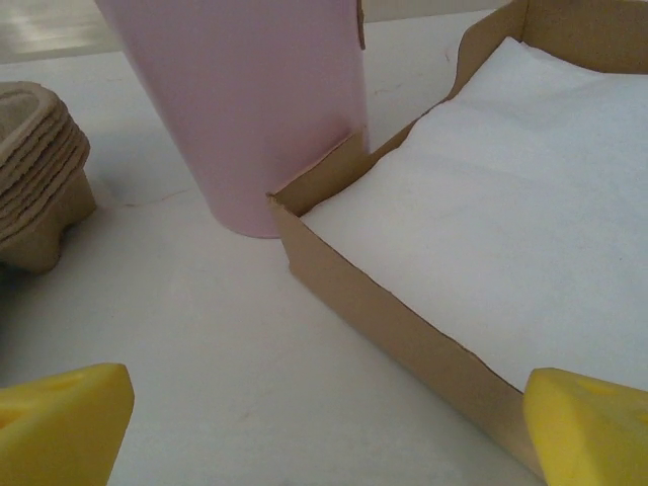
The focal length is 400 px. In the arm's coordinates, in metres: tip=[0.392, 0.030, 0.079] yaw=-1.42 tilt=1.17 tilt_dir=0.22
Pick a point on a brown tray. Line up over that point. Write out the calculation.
Brown tray: at (394, 314)
Where the gripper would land: (354, 450)
Offset right in the image ≈ 0.018 m
Offset up in the image ≈ 0.031 m
Image right, in the arm's axes = (cos(yaw), sin(yaw)) = (cos(-1.42), sin(-1.42)) = (0.150, -0.989)
Image up, in the arm's axes = (-sin(yaw), cos(yaw)) = (0.989, 0.150)
Move = offset right × image right + offset up × image up = 0.018 × (0.150, -0.989) + 0.031 × (0.989, 0.150) = (0.033, -0.013) m
New position = tip + move = (0.392, 0.030) + (0.033, -0.013) = (0.425, 0.017) m
Distance to move = √(0.033² + (-0.013)²) = 0.035 m
Lined up already (within 0.02 m)? 0.035 ≥ 0.02, so no
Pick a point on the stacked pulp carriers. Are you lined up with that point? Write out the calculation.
Stacked pulp carriers: at (35, 182)
Where the gripper would land: (354, 450)
Offset right in the image ≈ -0.147 m
Offset up in the image ≈ 0.111 m
Image right, in the arm's axes = (cos(yaw), sin(yaw)) = (cos(-1.42), sin(-1.42)) = (0.150, -0.989)
Image up, in the arm's axes = (-sin(yaw), cos(yaw)) = (0.989, 0.150)
Move = offset right × image right + offset up × image up = -0.147 × (0.150, -0.989) + 0.111 × (0.989, 0.150) = (0.088, 0.162) m
New position = tip + move = (0.392, 0.030) + (0.088, 0.162) = (0.480, 0.192) m
Distance to move = √(0.088² + 0.162²) = 0.184 m
Lined up (within 0.02 m)? 0.184 ≥ 0.02, so no
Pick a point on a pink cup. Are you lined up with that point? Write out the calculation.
Pink cup: at (244, 101)
Where the gripper would land: (354, 450)
Offset right in the image ≈ -0.032 m
Offset up in the image ≈ 0.111 m
Image right, in the arm's axes = (cos(yaw), sin(yaw)) = (cos(-1.42), sin(-1.42)) = (0.150, -0.989)
Image up, in the arm's axes = (-sin(yaw), cos(yaw)) = (0.989, 0.150)
Move = offset right × image right + offset up × image up = -0.032 × (0.150, -0.989) + 0.111 × (0.989, 0.150) = (0.105, 0.048) m
New position = tip + move = (0.392, 0.030) + (0.105, 0.048) = (0.497, 0.078) m
Distance to move = √(0.105² + 0.048²) = 0.115 m
Lined up (within 0.02 m)? 0.115 ≥ 0.02, so no
